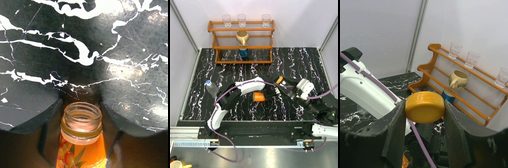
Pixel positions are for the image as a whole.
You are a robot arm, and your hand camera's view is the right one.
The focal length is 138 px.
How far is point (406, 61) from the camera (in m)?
1.086
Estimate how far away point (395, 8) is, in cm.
78.4
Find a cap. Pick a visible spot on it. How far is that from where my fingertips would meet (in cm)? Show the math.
Where the fingertips would meet: at (425, 103), depth ≈ 14.9 cm
Cap: at (424, 106), depth ≈ 12.0 cm
Ahead = object depth - fingertip depth = 12.0 - 14.9 = -2.9 cm
Right of the fingertips ≈ 0.0 cm
Down from the fingertips ≈ -0.1 cm
Distance = √(ahead² + right² + down²) = √((-2.9)² + 0.0² + (-0.1)²) = 2.9 cm
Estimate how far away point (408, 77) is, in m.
1.024
